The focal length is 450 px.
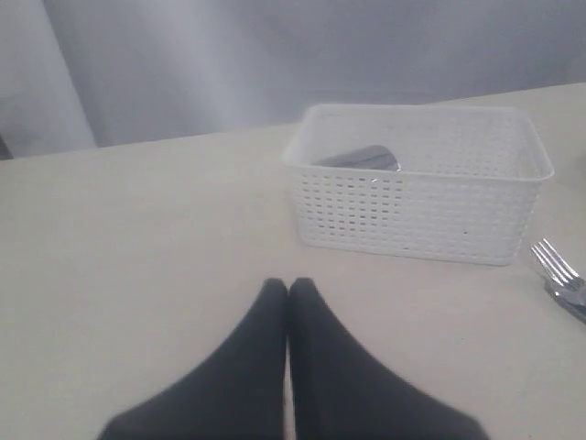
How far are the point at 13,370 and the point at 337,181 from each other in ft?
0.917

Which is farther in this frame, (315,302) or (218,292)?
(218,292)

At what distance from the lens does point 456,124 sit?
0.468 meters

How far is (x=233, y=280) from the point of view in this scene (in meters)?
0.396

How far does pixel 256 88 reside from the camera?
73.6cm

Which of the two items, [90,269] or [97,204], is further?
[97,204]

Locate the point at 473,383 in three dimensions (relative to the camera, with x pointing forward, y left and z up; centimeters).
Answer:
(29.8, -11.9, -12.0)

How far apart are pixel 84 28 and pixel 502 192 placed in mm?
579

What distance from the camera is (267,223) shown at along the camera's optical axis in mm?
465

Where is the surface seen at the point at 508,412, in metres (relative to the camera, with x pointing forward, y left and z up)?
(0.279, -0.133, -0.131)

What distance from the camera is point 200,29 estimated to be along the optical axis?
2.202 ft

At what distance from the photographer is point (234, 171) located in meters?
0.564

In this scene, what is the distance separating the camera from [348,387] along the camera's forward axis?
66mm

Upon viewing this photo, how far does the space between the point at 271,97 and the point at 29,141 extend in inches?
14.80

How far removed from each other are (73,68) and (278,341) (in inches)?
26.82

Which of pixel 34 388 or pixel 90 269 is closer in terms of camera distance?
pixel 34 388

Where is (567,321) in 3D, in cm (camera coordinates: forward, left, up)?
(33.5, -20.3, -8.9)

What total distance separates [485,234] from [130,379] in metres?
0.299

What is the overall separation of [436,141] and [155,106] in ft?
1.460

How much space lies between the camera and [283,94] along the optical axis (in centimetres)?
75.0

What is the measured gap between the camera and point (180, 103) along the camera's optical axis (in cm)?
72.1

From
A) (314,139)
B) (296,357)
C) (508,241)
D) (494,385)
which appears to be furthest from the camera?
(314,139)

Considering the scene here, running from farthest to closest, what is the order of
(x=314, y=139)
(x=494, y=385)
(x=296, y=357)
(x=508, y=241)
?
(x=314, y=139) → (x=508, y=241) → (x=494, y=385) → (x=296, y=357)
